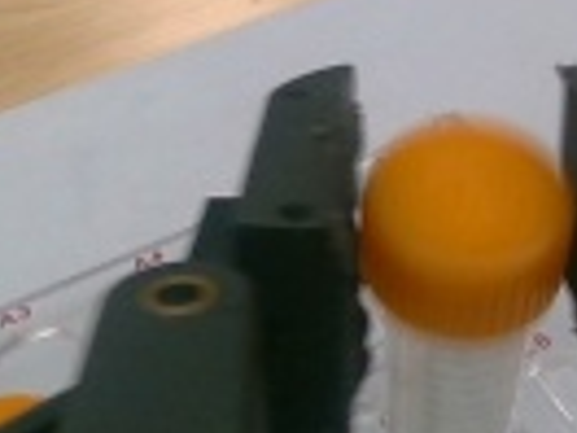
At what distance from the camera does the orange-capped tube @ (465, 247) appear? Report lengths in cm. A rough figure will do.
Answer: 9 centimetres
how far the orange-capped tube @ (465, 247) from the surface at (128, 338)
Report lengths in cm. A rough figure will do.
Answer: 4 centimetres
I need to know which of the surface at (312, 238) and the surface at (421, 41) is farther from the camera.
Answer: The surface at (421, 41)
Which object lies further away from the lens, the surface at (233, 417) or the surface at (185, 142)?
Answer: The surface at (185, 142)
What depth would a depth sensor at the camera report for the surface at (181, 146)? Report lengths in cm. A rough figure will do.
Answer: 29 centimetres
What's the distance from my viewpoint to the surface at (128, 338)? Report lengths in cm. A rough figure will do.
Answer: 7 centimetres
